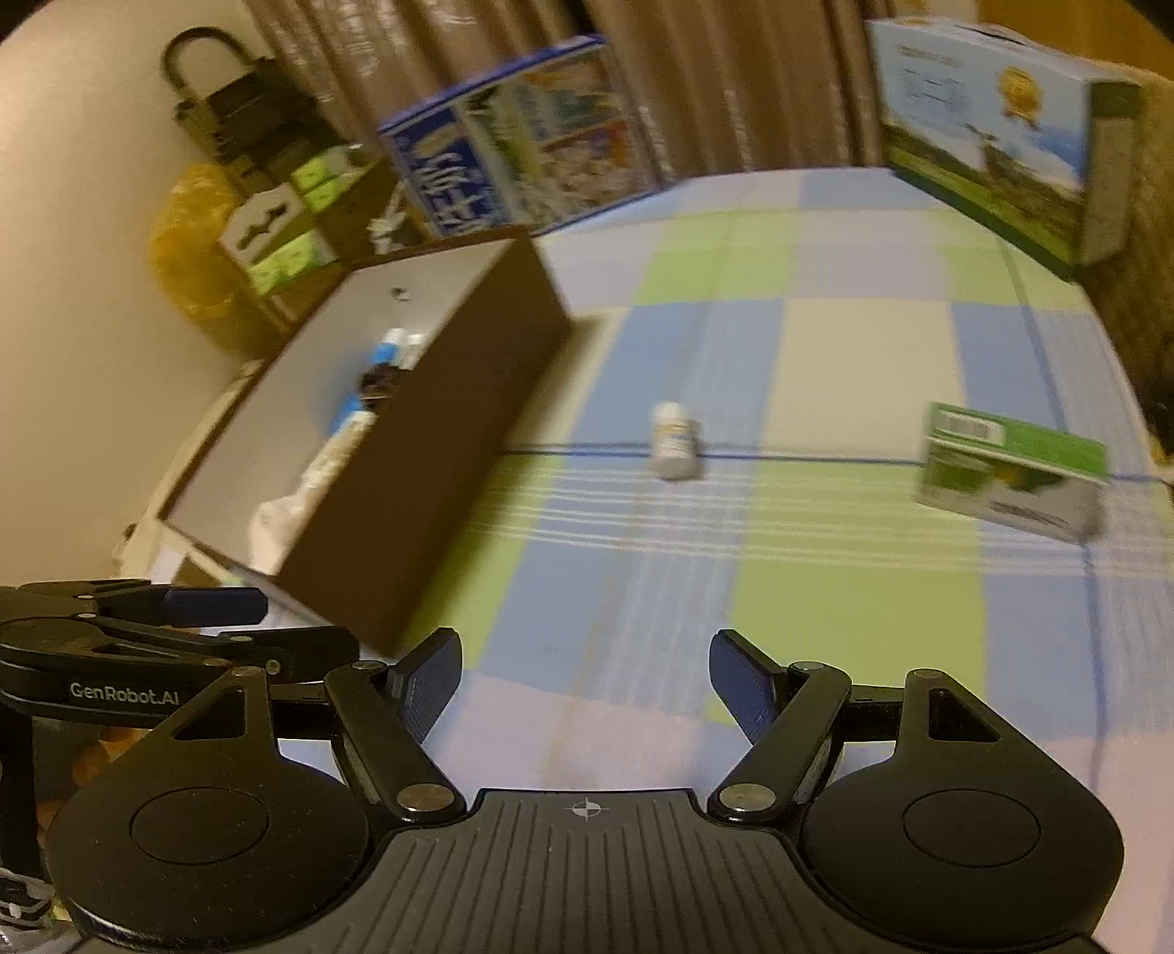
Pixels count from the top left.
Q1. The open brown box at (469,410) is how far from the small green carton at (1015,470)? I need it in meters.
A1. ~0.36 meters

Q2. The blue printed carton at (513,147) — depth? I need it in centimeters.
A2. Around 53 centimeters.

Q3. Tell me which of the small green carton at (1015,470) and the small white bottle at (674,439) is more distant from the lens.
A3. The small white bottle is farther.

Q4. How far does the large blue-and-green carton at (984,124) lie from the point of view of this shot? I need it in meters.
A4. The camera is 0.30 meters from the large blue-and-green carton at (984,124).

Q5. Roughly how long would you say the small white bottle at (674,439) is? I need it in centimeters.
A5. close to 6 centimeters

